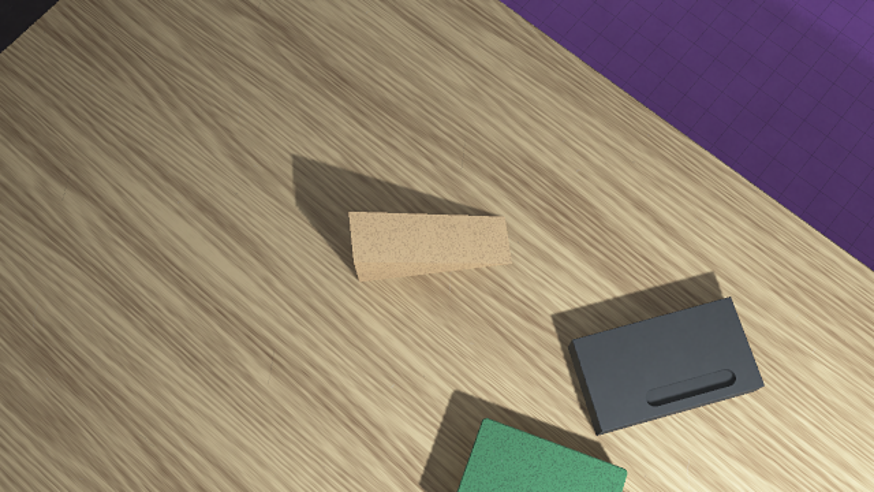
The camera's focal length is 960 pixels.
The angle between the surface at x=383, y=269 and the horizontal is 90 deg.
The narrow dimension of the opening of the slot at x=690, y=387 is 1.3 cm.
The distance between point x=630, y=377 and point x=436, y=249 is 18.0 cm.
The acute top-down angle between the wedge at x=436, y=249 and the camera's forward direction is 84 deg.
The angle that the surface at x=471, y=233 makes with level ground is 24 deg.
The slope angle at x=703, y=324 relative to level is 0 deg.
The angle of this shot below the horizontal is 72 deg.
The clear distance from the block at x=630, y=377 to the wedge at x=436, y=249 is 8.2 cm.
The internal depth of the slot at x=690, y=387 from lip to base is 0.6 cm.
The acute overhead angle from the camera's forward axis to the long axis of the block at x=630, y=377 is 76 deg.
